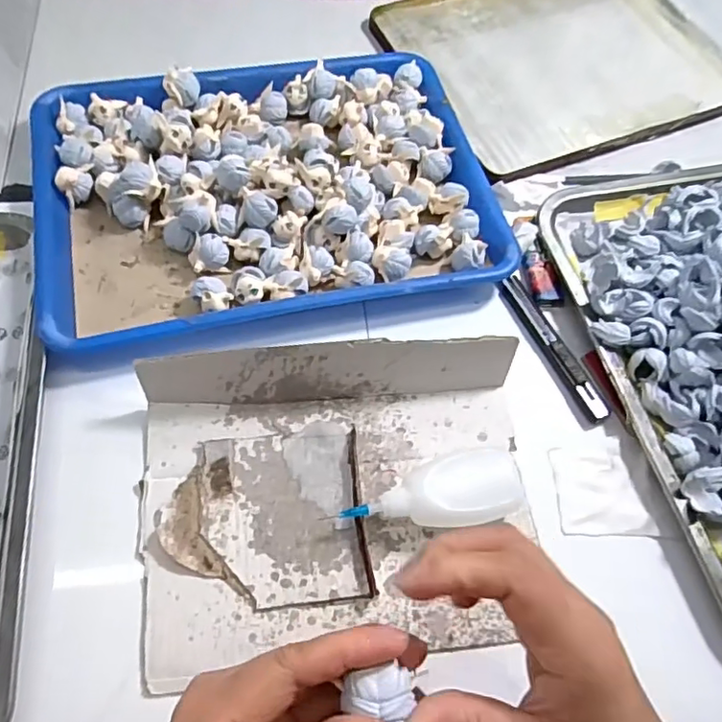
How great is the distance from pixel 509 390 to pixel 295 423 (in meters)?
0.146

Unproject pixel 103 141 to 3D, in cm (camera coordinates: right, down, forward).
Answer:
(-19.6, -16.7, 43.1)

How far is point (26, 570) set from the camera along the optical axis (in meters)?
0.295

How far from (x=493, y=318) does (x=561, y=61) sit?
0.925ft

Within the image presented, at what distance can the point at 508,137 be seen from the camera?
49.3cm

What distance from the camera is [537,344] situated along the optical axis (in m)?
0.408

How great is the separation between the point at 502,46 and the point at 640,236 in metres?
0.239

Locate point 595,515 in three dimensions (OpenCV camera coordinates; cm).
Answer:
(14.7, 9.7, 36.3)

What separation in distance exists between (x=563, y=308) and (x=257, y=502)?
25.9 cm

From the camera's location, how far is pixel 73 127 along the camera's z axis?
0.436 metres

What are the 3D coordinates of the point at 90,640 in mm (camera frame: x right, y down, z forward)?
(-146, 151, 297)

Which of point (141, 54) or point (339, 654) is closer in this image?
point (339, 654)

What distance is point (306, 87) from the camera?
0.472 m

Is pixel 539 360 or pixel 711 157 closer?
pixel 539 360

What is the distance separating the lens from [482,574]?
0.671ft

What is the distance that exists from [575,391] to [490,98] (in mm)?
279

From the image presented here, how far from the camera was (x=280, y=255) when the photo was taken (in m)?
0.395

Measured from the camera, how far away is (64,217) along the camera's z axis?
407 mm

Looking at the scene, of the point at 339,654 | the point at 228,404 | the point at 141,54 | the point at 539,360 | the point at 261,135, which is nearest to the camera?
the point at 339,654

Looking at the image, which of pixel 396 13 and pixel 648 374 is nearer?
pixel 648 374

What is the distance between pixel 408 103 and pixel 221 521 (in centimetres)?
36.3

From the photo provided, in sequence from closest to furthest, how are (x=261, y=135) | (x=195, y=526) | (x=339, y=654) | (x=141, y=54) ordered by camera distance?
(x=339, y=654)
(x=195, y=526)
(x=261, y=135)
(x=141, y=54)

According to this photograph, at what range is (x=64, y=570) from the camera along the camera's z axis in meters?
0.302
